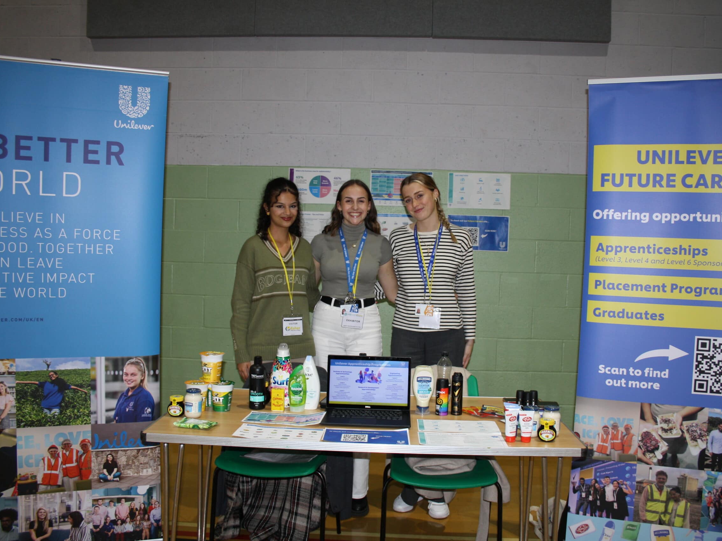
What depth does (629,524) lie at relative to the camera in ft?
7.57

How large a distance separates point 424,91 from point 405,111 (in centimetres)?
19

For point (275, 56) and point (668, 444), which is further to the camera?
point (275, 56)

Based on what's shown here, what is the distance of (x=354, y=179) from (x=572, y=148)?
172cm

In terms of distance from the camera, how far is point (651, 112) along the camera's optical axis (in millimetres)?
2331

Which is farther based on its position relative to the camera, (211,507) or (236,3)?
(236,3)

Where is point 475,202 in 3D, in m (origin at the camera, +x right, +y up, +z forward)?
(0.82, 0.49, 3.71)

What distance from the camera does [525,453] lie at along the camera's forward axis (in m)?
1.81

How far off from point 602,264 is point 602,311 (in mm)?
218

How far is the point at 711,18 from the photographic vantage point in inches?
146

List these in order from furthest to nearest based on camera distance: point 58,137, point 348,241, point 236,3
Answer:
point 236,3, point 348,241, point 58,137

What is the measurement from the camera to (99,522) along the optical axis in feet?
7.68

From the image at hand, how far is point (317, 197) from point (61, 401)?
6.87 ft

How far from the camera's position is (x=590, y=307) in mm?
2376

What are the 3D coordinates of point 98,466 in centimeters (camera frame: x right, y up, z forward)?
(-118, -88, 234)

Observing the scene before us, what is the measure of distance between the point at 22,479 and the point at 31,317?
716mm

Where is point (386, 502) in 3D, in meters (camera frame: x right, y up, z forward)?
(0.14, -1.23, 2.75)

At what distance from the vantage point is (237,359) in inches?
107

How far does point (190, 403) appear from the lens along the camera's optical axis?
2052mm

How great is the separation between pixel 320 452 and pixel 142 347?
95 centimetres

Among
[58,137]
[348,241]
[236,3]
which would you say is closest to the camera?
[58,137]

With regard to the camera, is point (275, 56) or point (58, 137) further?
point (275, 56)

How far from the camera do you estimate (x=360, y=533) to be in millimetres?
2604
